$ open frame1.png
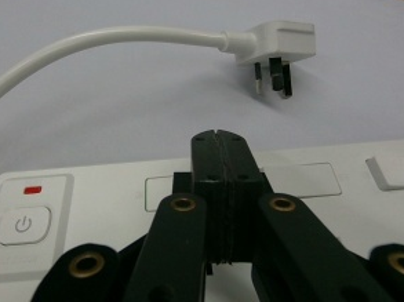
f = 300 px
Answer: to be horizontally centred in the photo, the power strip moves left.
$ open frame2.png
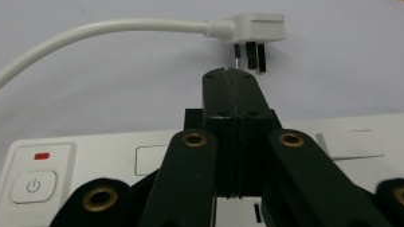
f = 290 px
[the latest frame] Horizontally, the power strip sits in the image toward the right.
